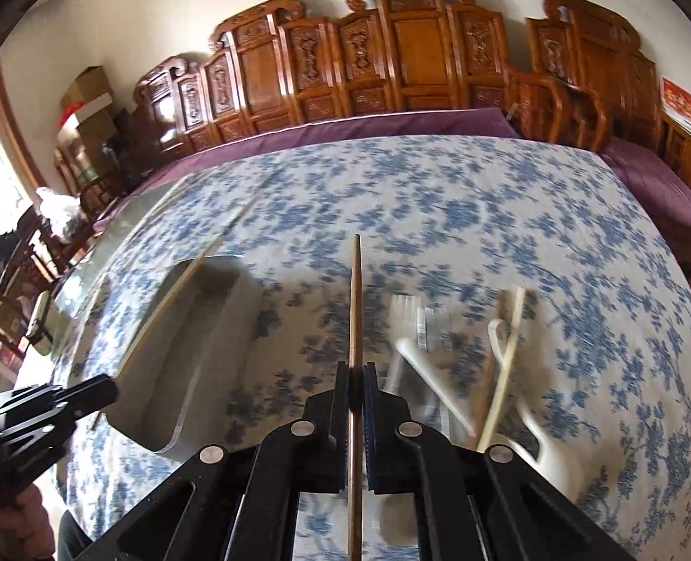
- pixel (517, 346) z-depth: 0.212 m
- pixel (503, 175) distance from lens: 0.389 m
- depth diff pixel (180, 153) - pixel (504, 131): 0.656 m
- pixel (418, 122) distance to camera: 0.887 m
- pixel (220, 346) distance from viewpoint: 0.230 m
